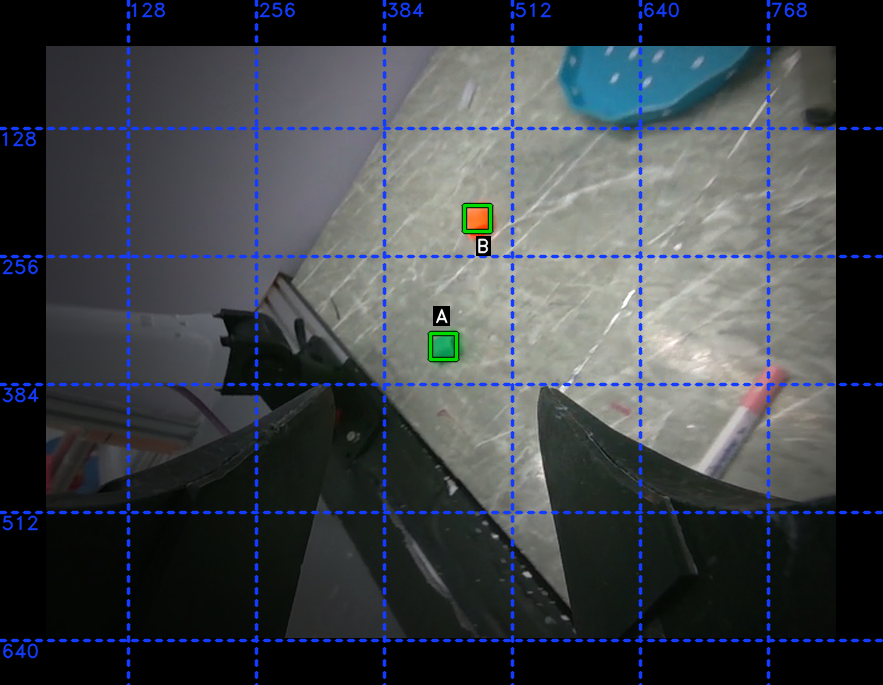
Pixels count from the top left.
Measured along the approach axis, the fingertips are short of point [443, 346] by 21.4 cm.
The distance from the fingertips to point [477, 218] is 38.3 cm.
